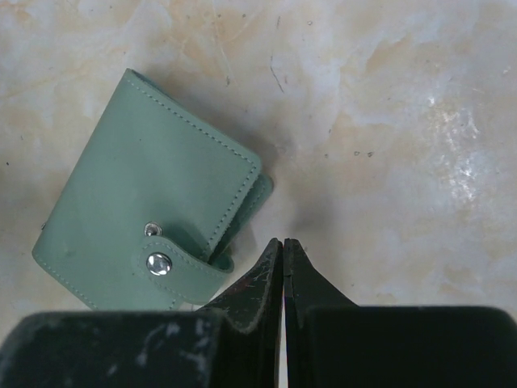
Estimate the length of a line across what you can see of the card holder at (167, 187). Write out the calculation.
Real span ≈ 7.6 cm
Edges: (73, 169), (224, 248)
Span in the image = √((224 - 73)² + (248 - 169)²) = 170 px
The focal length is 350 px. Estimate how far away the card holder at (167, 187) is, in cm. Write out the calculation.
Depth = focal length × real span / span in the image = 350 × 7.6 / 170 = 15.6 cm
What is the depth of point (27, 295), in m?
0.191
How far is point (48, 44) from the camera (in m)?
0.163
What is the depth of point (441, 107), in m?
0.140
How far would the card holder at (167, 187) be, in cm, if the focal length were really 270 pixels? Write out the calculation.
Depth = focal length × real span / span in the image = 270 × 7.6 / 170 = 12.1 cm
